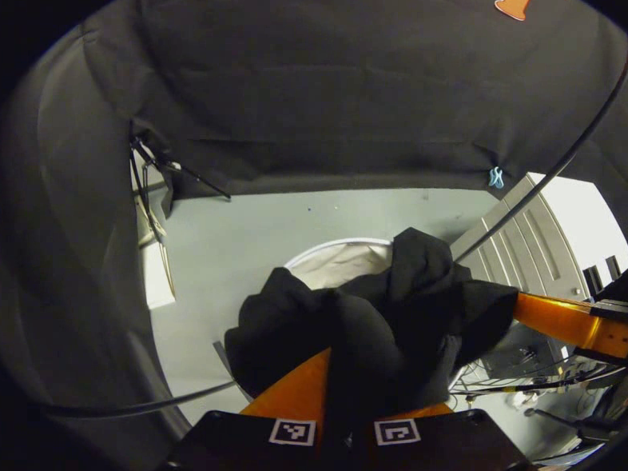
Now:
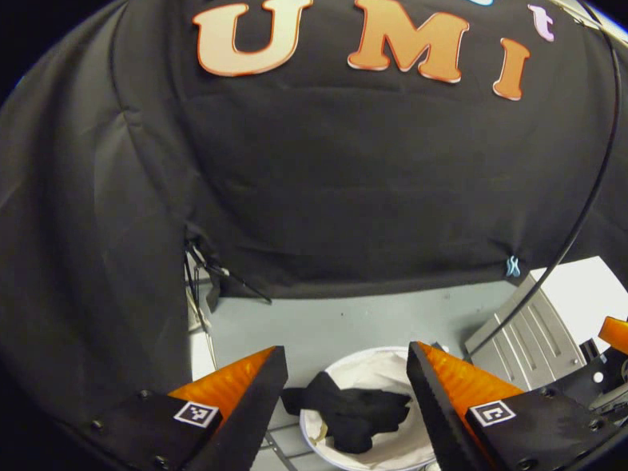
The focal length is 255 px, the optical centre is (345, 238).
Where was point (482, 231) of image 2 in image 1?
[469, 133]
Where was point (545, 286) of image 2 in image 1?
[541, 195]
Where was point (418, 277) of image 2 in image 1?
[394, 177]
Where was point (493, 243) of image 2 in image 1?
[478, 149]
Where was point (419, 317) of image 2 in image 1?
[395, 216]
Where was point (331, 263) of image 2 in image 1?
[298, 155]
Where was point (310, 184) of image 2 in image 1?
[275, 60]
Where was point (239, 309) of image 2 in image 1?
[196, 210]
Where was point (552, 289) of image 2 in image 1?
[549, 200]
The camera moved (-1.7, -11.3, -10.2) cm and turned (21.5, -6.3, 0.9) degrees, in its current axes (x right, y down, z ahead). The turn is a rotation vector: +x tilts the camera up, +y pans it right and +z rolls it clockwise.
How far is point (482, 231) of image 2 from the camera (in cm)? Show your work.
Match in image 1: (469, 133)
Lens distortion: too large to triangulate
Depth ≈ 101.5 cm
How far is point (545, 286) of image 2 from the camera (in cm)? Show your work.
Match in image 1: (541, 195)
Lens distortion: too large to triangulate
Depth ≈ 59.1 cm
